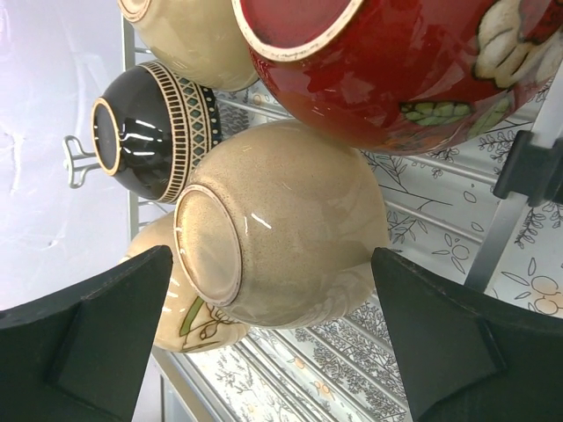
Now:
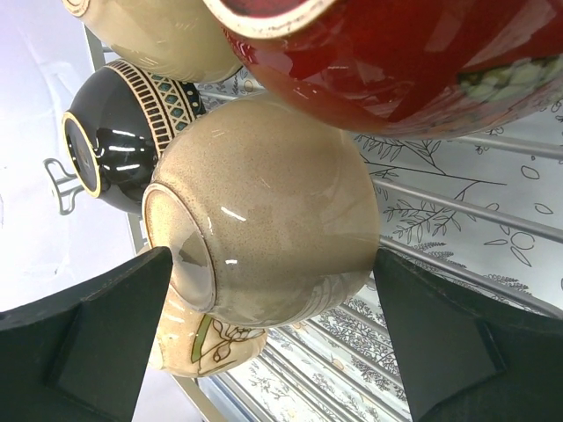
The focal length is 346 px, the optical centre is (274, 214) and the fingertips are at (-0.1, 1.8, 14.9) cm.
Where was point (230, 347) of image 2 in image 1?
[217, 328]
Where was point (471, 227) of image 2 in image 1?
[423, 237]
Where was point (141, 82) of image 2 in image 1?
[169, 83]
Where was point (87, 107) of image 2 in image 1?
[118, 97]
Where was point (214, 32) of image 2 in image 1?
[238, 48]
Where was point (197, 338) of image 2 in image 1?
[189, 314]
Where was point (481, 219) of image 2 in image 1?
[431, 231]
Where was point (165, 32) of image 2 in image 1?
[198, 43]
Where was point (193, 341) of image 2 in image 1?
[185, 316]
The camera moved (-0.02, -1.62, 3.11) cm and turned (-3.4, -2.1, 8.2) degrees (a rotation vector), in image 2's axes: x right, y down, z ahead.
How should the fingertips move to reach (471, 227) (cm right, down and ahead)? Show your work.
Same point in image 1: (423, 237)
Lens distortion: small
With the camera's turn undone = (423, 237) rotated by (3.4, 2.1, -8.2) degrees = (439, 194)
Disparity in y = 194 - 227 = -33 px
Pixels from centre = 194 - 214 = -20 px
Depth = (focal length × move down - pixels from centre × move ahead) / disparity = (346 × (-1.62) - (-20) × 3.11) / (-33) = (-560.52 - (-62.2)) / (-33) = -498.32 / (-33) = 15.1 cm
Right of the camera = (x - centre x) × depth / focal length = (471 - 274) × 15.1 / 346 = 8.6 cm
Down from the camera = (y - centre y) × depth / focal length = (227 - 214) × 15.1 / 346 = 0.6 cm
From the fingertips = (right, down, depth) - fingertips = (8.6, 0.6, 15.1) - (-0.1, 1.8, 14.9) = (8.7, -1.2, 0.2) cm
Is that point where the fingertips would close? no
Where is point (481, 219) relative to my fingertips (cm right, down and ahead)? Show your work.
Same point in image 1: (431, 231)
Lens distortion: small
With the camera's turn undone = (431, 231) rotated by (3.4, 2.1, -8.2) degrees = (446, 187)
Disparity in x = 446 - 481 = -35 px
Pixels from centre = 446 - 274 = 172 px
Depth = (focal length × move right - pixels from centre × move ahead) / disparity = (346 × (-0.02) - 172 × 3.11) / (-35) = (-6.92 - 534.92) / (-35) = -541.84 / (-35) = 15.5 cm
Right of the camera = (x - centre x) × depth / focal length = (481 - 274) × 15.5 / 346 = 9.3 cm
Down from the camera = (y - centre y) × depth / focal length = (219 - 214) × 15.5 / 346 = 0.2 cm
From the fingertips = (right, down, depth) - fingertips = (9.3, 0.2, 15.5) - (-0.1, 1.8, 14.9) = (9.4, -1.6, 0.6) cm
Is that point where the fingertips would close? no
